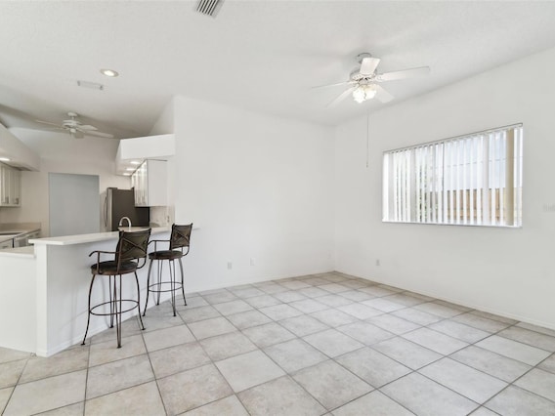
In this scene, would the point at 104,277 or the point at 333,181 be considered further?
the point at 333,181

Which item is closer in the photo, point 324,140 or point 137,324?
point 137,324

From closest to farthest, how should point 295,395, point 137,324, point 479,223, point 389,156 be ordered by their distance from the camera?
point 295,395 → point 137,324 → point 479,223 → point 389,156

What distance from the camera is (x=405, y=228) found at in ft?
14.8

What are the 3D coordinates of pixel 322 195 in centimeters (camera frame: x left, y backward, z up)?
(-93, -566, 25)

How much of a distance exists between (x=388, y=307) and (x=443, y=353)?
1159 mm

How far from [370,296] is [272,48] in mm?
3612

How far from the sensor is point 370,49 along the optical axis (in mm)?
2955

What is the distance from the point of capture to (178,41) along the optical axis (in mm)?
2735

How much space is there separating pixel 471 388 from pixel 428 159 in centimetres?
316

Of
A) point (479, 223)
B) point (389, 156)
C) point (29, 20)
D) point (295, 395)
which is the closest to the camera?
point (295, 395)

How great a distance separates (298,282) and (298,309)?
4.18ft

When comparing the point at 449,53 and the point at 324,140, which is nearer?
the point at 449,53

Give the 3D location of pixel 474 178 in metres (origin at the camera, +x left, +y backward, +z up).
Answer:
(-2.61, -3.72, 0.40)

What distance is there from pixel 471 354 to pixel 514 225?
1.78 m

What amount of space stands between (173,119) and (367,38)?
2893mm

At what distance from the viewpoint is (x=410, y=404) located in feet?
6.14

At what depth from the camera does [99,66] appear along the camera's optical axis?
10.3ft

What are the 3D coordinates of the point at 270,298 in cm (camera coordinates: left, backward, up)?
(12, -399, -134)

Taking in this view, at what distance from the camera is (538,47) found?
10.1 feet

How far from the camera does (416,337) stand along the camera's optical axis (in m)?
2.86

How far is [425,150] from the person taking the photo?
4.31 metres

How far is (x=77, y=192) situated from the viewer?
6124 millimetres
